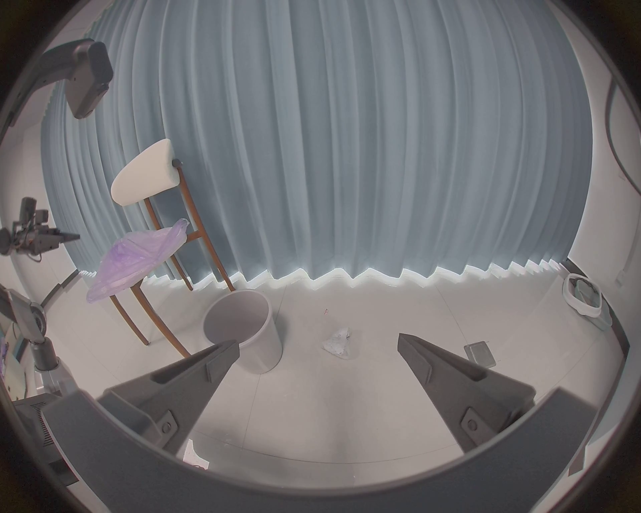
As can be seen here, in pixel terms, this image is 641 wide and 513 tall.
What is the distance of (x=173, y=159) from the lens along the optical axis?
1.427ft

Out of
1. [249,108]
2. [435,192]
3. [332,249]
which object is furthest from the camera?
[332,249]

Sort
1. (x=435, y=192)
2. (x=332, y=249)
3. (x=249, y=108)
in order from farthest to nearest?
(x=332, y=249) > (x=435, y=192) > (x=249, y=108)

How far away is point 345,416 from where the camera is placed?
393 millimetres

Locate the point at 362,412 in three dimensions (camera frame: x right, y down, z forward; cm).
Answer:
(12.7, 45.9, 39.6)

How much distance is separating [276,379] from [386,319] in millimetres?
487

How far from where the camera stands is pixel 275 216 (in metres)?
0.756

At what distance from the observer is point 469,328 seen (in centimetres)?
56.0

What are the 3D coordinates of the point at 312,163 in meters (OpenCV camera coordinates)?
(-0.026, -0.363, 0.625)

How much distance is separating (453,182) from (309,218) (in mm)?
629

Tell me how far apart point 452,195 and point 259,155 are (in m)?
0.812

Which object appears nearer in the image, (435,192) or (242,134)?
(242,134)

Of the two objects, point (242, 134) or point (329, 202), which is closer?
point (242, 134)

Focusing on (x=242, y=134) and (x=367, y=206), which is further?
(x=367, y=206)

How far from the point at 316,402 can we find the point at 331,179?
0.819 meters

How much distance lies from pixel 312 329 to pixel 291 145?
0.726 metres

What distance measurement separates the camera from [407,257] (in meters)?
0.813

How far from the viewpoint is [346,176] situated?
651mm

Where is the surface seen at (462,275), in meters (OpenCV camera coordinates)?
(0.831, 0.107, 0.827)

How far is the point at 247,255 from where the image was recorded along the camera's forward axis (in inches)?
34.71

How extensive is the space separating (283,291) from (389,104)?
3.123ft

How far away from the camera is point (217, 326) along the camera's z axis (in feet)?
1.657

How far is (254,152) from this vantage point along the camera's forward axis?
574 millimetres
